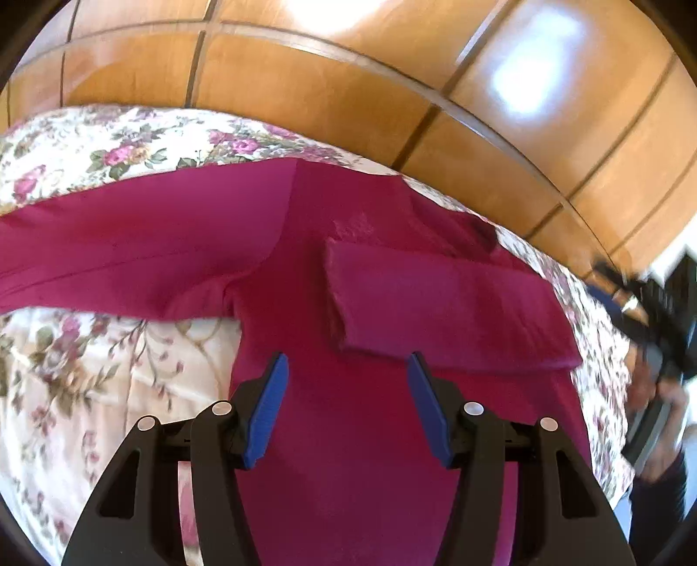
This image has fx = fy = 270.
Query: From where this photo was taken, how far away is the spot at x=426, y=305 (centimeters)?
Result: 20.9cm
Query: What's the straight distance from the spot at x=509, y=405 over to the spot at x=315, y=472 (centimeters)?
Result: 17.8cm
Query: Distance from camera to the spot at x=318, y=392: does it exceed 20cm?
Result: no
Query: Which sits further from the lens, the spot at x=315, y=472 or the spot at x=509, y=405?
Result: the spot at x=509, y=405
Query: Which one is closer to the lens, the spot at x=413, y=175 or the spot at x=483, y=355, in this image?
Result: the spot at x=483, y=355
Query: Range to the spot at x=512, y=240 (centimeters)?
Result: 42.0cm
